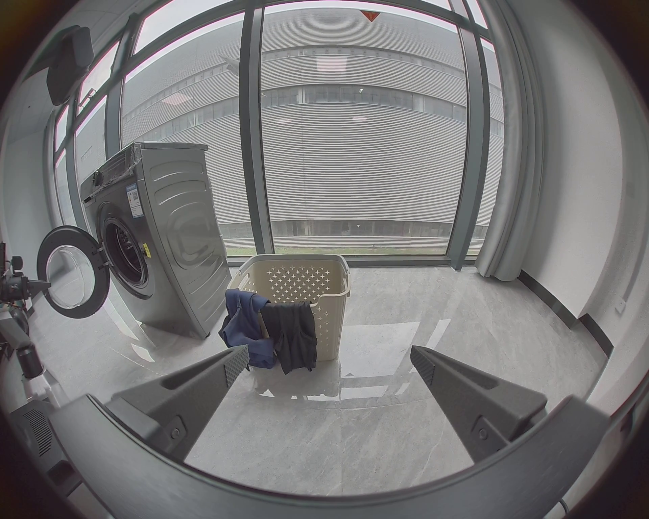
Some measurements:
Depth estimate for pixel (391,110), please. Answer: 858 millimetres
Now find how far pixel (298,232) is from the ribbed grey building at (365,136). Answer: 796 millimetres
